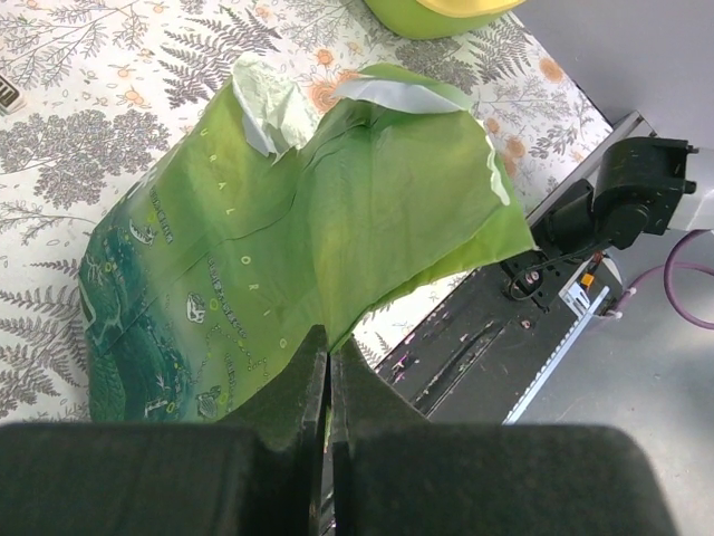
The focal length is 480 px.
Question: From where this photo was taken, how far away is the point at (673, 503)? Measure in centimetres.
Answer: 50.1 centimetres.

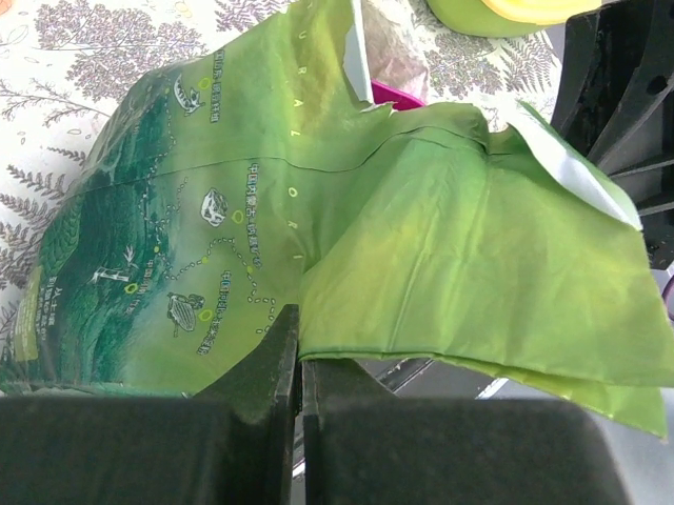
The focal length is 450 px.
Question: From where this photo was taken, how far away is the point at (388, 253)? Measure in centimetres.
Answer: 11.0 centimetres.

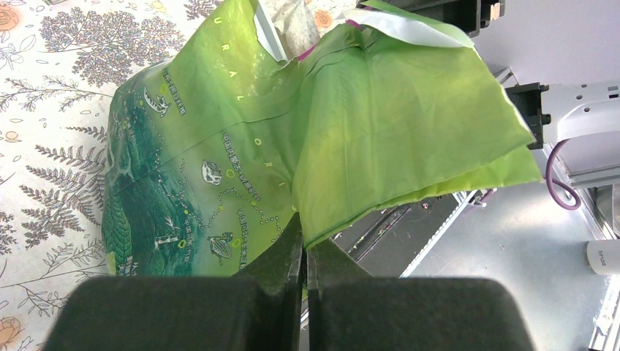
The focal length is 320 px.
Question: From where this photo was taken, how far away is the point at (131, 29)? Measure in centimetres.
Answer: 33.9 centimetres.

